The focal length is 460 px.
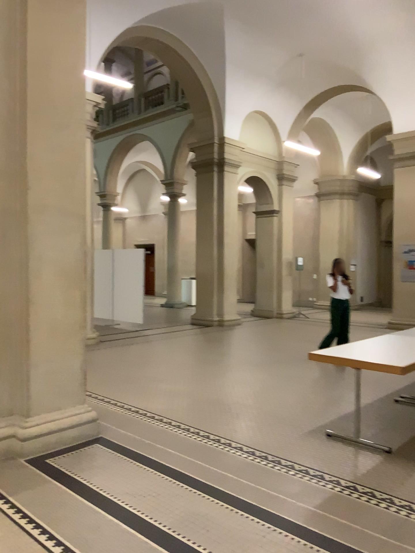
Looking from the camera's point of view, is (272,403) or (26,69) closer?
(26,69)

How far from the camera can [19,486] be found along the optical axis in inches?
123

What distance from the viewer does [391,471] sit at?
11.1ft

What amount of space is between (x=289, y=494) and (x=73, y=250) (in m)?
2.54

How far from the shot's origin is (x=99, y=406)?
4.65 metres

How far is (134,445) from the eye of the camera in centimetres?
386

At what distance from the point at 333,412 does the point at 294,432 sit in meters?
0.67

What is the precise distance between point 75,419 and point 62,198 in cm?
188

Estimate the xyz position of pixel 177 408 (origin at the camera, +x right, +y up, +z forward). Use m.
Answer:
(-0.32, -1.36, 4.69)

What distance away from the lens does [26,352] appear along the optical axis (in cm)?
379

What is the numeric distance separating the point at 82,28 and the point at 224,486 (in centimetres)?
389

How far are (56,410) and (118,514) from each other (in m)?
1.38

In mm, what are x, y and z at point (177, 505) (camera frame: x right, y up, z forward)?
(-196, -1451, 2904)

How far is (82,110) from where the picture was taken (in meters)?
4.03

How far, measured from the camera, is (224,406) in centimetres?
480

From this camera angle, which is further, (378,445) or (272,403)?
(272,403)

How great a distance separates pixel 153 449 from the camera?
3.78 metres

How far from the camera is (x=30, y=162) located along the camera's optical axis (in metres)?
3.81

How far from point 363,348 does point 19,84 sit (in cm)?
391

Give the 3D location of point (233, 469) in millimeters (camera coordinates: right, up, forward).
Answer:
(187, -1444, 3436)
